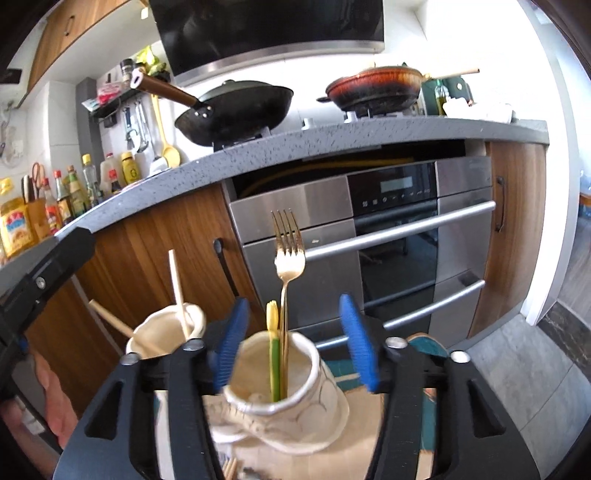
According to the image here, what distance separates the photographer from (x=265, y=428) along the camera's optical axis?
12.5 cm

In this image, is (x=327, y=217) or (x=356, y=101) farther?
(x=356, y=101)

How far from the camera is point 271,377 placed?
0.566 feet

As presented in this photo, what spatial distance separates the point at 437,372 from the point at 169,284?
0.45 meters

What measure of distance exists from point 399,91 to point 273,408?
2.305ft

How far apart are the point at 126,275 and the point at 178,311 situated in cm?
31.7

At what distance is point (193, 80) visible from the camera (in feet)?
2.24

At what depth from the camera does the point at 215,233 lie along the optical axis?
0.37 m

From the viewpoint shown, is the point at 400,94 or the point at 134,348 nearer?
the point at 134,348

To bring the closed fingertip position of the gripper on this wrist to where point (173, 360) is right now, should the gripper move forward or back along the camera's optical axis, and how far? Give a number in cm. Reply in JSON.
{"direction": "back", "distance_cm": 6.7}

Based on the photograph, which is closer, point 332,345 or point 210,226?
point 210,226

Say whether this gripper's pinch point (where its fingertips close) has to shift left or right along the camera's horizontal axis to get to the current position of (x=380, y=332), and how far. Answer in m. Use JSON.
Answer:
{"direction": "right", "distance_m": 0.033}

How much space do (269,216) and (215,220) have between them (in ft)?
0.30

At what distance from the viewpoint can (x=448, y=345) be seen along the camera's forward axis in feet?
1.89

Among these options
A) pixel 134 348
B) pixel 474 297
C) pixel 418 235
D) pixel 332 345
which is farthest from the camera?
pixel 474 297

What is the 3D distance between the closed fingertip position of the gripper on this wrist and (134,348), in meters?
0.15

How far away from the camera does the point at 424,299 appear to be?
0.48 m

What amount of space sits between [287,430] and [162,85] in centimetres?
51.1

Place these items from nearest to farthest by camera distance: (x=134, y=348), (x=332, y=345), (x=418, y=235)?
(x=134, y=348)
(x=418, y=235)
(x=332, y=345)

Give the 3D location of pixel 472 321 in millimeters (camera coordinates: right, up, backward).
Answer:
(585, -258, -554)

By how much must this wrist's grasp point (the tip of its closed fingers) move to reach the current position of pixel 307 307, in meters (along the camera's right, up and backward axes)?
(0.023, -0.092, -0.317)

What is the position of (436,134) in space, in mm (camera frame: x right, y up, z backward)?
(252, 196, -317)

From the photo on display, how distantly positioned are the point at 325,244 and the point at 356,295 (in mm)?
138

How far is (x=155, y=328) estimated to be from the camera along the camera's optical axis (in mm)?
179

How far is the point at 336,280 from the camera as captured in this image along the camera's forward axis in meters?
0.43

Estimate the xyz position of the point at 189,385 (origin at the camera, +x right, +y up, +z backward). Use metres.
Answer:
(-0.032, -0.042, -0.053)

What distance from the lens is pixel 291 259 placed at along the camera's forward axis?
0.19 metres
